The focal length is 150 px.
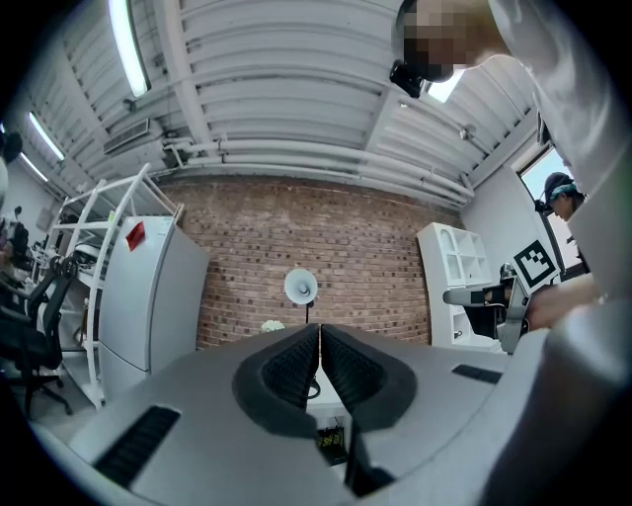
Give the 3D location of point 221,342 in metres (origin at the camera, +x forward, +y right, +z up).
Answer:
(0.949, -0.760, -0.724)

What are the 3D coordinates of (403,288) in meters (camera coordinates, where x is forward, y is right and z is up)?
(1.334, 0.846, -0.367)

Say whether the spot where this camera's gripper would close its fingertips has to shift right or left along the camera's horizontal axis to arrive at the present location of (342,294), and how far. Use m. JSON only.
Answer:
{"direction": "right", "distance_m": 0.200}

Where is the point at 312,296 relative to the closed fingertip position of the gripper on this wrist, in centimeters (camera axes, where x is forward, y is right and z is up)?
(50.8, -3.0, -14.3)

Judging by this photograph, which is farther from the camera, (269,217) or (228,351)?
(269,217)

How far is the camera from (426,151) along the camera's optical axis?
1.49 metres

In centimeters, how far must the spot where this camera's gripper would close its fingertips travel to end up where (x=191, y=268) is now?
115.2

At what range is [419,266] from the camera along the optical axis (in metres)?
1.45

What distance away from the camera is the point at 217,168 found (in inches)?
59.26

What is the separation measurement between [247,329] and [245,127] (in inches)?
80.57

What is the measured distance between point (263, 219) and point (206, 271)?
2.239ft

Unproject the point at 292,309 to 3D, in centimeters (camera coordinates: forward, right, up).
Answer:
(113.1, -19.9, -46.9)

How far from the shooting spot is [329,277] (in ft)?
4.17

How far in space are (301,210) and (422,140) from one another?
174.7 centimetres

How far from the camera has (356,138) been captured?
58.81 inches

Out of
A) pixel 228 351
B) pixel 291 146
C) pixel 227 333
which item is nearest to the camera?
pixel 228 351

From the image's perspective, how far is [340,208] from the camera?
1.55m

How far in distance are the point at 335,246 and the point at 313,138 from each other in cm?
129.7

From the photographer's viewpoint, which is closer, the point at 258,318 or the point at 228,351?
the point at 228,351

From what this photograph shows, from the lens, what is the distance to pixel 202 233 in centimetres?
122.5

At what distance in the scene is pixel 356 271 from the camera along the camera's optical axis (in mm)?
1328

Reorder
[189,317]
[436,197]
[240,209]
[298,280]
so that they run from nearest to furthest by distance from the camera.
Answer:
[298,280] → [189,317] → [240,209] → [436,197]

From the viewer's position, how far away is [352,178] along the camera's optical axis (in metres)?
1.59

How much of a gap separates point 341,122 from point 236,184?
1.35 meters

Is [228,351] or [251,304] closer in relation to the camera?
[228,351]

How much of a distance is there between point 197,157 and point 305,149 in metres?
1.24

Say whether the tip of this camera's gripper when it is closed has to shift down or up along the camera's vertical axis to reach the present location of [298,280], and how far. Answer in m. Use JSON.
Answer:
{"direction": "down", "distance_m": 0.073}
